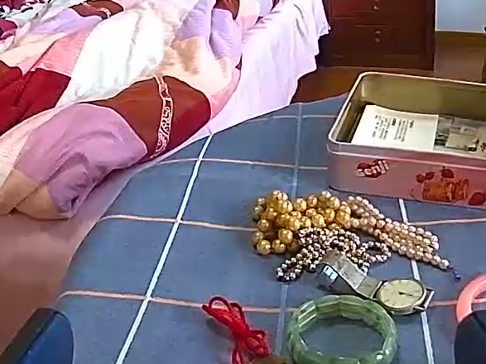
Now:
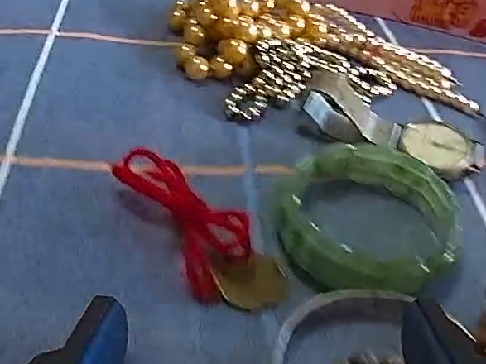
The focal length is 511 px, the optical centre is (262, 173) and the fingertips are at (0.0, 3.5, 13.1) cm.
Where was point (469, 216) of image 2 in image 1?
[414, 337]
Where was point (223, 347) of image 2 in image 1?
out of view
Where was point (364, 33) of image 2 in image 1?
[377, 217]
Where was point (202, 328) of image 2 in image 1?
out of view
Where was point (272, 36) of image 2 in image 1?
[311, 225]
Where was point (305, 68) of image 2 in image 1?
[328, 246]
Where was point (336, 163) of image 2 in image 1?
[329, 307]
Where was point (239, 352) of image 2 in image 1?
out of view
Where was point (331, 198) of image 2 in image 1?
[328, 326]
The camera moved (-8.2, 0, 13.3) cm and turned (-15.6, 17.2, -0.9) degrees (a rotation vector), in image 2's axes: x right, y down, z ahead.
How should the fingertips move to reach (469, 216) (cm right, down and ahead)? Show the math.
Match in image 1: (414, 337)
Lens distortion: large, but it mostly cancels out here
Corrected for the turn = (414, 337) rotated by (15.6, -17.2, 0.9) degrees = (251, 189)
Shift in x = 251 - 469 = -218 px
Pixels from centre = 251 - 262 = -11 px
Depth = (focal length * move right - pixels from centre * move ahead) / shift = (511 * (-8.2) - (-11) * 13.3) / (-218) = (-4190.2 - (-146.3)) / (-218) = -4043.9 / (-218) = 18.6 cm
Right of the camera ~ 8.0 cm
Down from the camera ~ 1.6 cm
From the fingertips = (right, down, depth) - fingertips = (8.0, 1.6, 18.6) - (0.0, 3.5, 13.1) = (8.0, -1.9, 5.5) cm
Would the fingertips close on that exact spot? no
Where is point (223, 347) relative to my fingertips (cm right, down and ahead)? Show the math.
Match in image 1: out of view, so can't triangulate
Depth by eye ~ 13.9 cm
Right of the camera ~ -1.1 cm
Down from the camera ~ 4.9 cm
From the fingertips = (right, down, depth) - fingertips = (-1.1, 4.9, 13.9) - (0.0, 3.5, 13.1) = (-1.1, 1.4, 0.8) cm
Would the fingertips close on that exact spot? maybe
